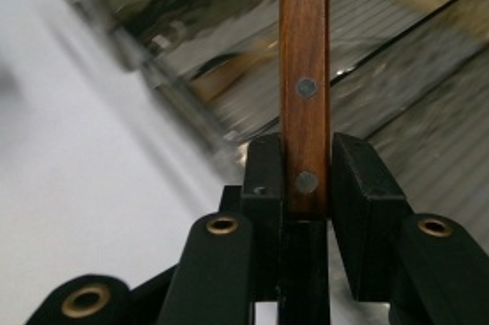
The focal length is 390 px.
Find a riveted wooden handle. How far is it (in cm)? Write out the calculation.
Pixel: (302, 22)
Opposite edges: (281, 71), (327, 71)
Apparent size = 327 - 281 = 46 px
True size ≈ 1.1 cm
Depth = focal length · true size / apparent size = 390 · 1.1 / 46 = 9.3 cm
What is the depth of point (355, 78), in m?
0.213
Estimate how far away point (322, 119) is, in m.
0.091
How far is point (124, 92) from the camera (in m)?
0.324
